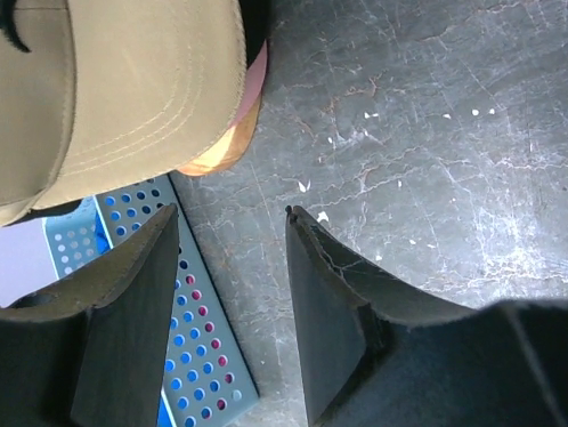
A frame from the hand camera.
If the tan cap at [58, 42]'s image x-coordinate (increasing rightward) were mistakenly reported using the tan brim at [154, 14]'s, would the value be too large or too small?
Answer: too large
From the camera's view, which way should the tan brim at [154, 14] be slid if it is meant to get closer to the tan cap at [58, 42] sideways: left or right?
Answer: left
